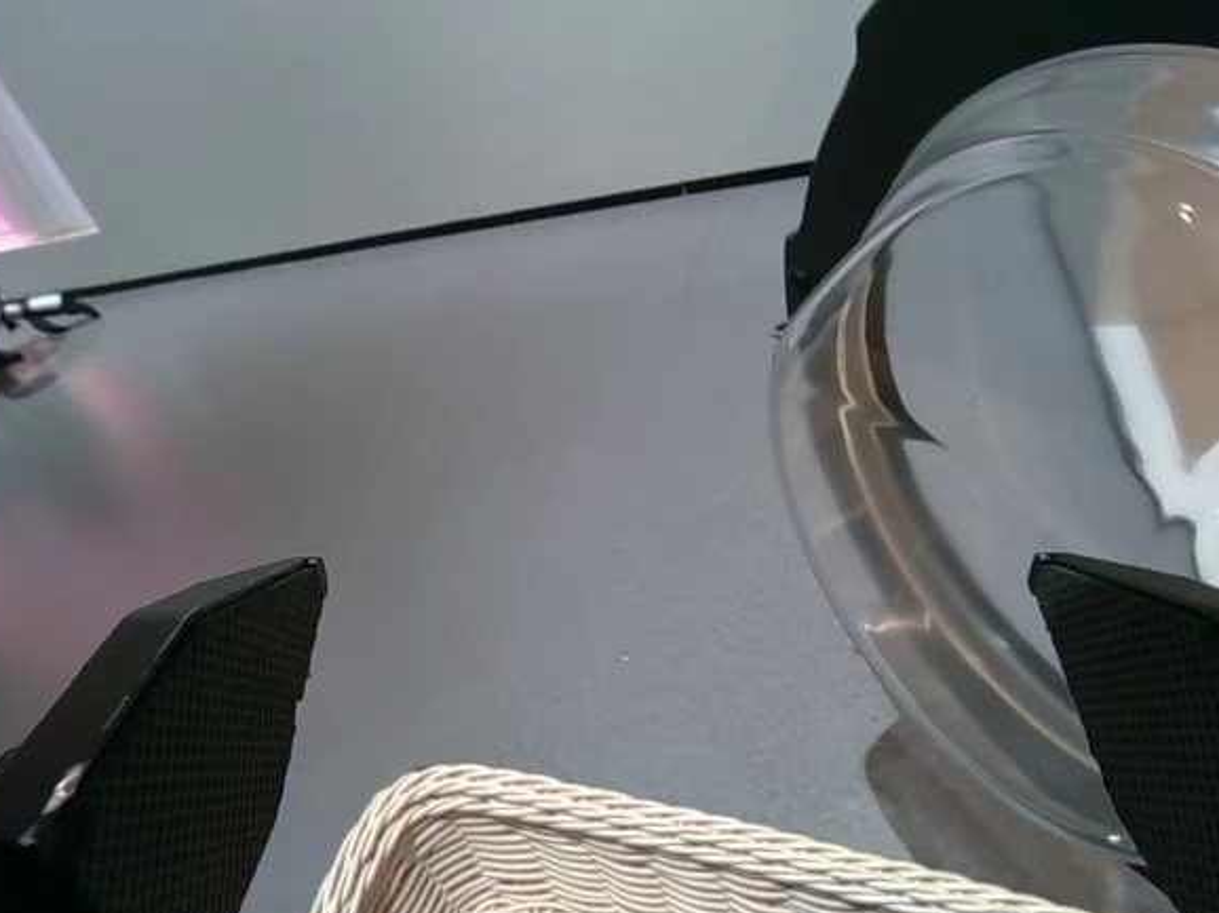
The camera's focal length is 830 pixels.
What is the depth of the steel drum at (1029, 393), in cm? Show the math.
Real size ≈ 25.9 cm
Opposite edges: (1029, 68), (1029, 812)
Apparent size = 812 - 68 = 744 px
Distance = focal length × real size / apparent size = 830 × 25.9 / 744 = 28.9 cm
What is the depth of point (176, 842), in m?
0.073
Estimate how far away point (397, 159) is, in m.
1.888
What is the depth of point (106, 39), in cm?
183.3
